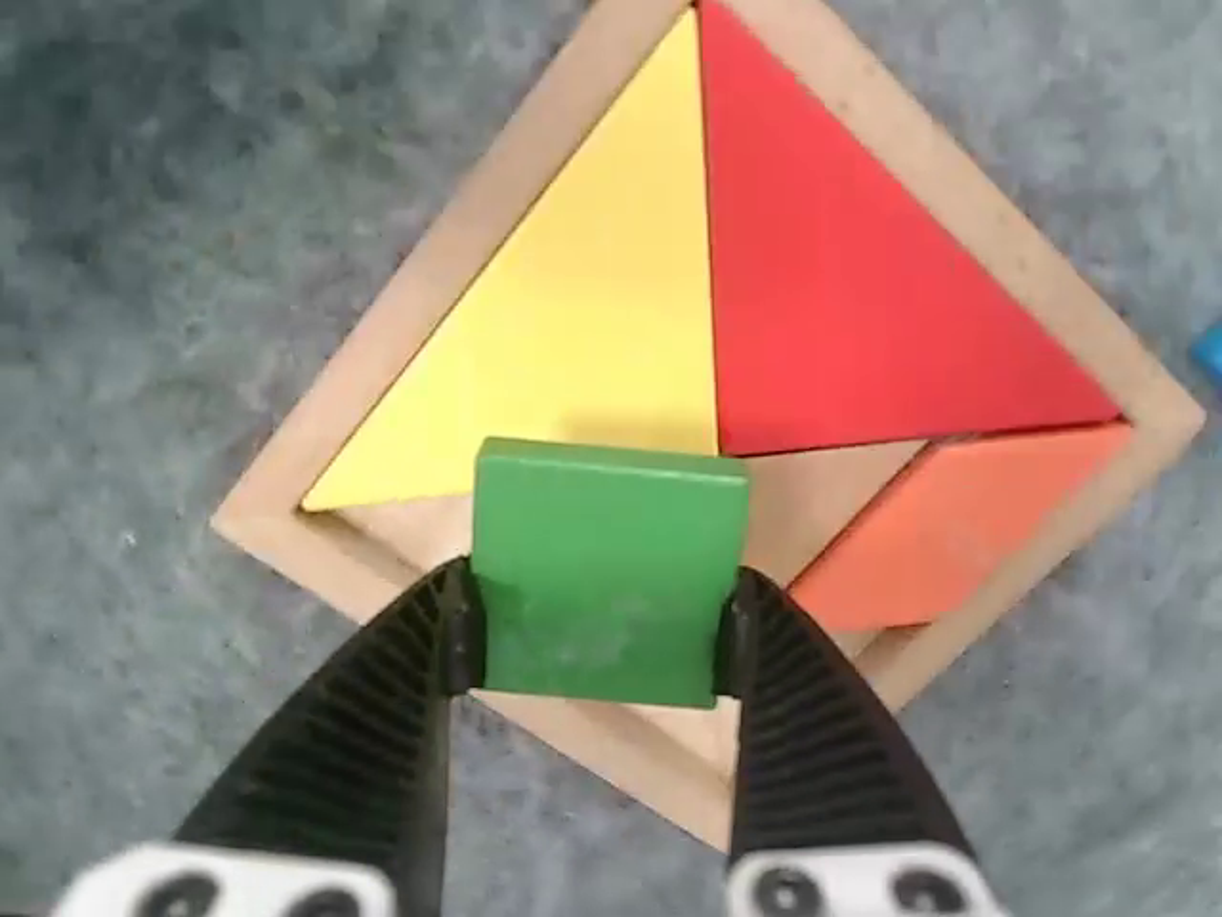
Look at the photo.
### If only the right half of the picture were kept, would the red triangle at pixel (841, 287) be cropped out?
no

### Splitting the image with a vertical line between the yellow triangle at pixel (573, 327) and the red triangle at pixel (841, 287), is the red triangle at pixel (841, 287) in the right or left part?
right

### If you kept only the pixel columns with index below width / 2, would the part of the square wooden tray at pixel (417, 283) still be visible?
yes

